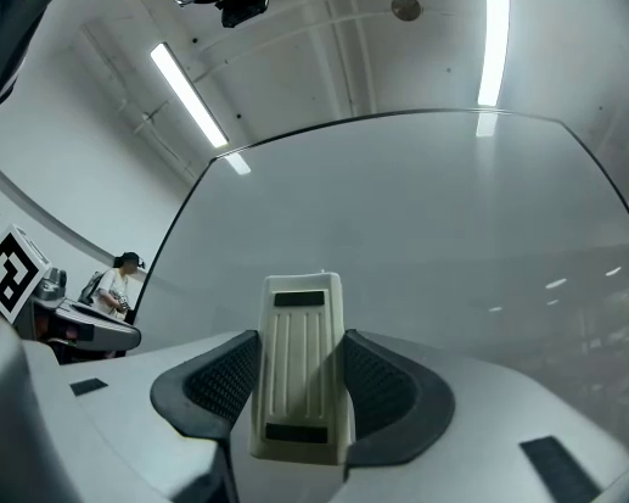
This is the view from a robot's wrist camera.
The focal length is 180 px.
[request] Guess how far pixel (290, 179) is from the lens. Give it in m. Reply in plain English.
[reply] I'd estimate 0.38 meters.
[request] the depth at pixel (214, 90) (m)? Reply in plain English.
[reply] Depth: 1.51 meters.
[request] The whiteboard at (430, 255) vs the eraser at (303, 367): how much deeper into the scene is the first (m)? Reply in plain English.
[reply] It's 0.13 meters farther away.
[request] Where along the depth axis is pixel (203, 162), counting from the camera (m)? Reply in plain English.
[reply] The depth is 2.44 meters.
[request] Pixel (242, 128) vs pixel (415, 87): how much deeper into the scene is the first (m)? Reply in plain English.
[reply] Looks like 0.61 meters.
